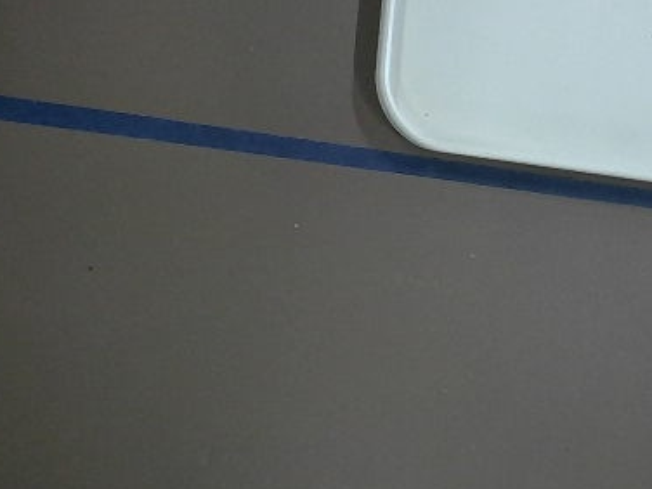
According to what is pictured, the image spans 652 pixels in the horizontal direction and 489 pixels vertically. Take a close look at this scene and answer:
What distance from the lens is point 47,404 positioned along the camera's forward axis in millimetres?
323

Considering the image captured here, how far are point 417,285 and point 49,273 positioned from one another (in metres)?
0.161

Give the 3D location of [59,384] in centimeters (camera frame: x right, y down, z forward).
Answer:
(-10.5, 5.5, 32.5)

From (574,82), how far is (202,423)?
24.6cm

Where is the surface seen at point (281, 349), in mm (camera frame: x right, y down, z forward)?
(-19, 45, 355)

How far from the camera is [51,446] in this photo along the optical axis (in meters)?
0.324

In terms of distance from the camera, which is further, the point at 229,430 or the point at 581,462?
the point at 581,462

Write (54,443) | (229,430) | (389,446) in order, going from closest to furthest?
1. (54,443)
2. (229,430)
3. (389,446)

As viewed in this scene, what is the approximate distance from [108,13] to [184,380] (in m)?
0.156

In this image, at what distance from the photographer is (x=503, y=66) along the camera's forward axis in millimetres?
391

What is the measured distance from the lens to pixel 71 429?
12.85 inches

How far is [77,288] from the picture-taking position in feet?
1.073

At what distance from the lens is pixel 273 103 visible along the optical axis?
35.4 centimetres

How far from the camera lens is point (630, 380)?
0.417 meters

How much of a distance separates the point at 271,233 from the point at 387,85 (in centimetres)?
8.6

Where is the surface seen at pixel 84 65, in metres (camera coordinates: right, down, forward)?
(-0.099, -0.074, 0.327)

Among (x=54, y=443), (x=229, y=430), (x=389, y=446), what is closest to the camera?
(x=54, y=443)

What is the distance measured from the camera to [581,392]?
1.334 ft

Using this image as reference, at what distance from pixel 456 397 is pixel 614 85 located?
180 millimetres

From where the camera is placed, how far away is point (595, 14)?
410 mm

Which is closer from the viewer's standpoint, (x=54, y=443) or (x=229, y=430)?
(x=54, y=443)

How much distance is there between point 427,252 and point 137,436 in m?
0.151
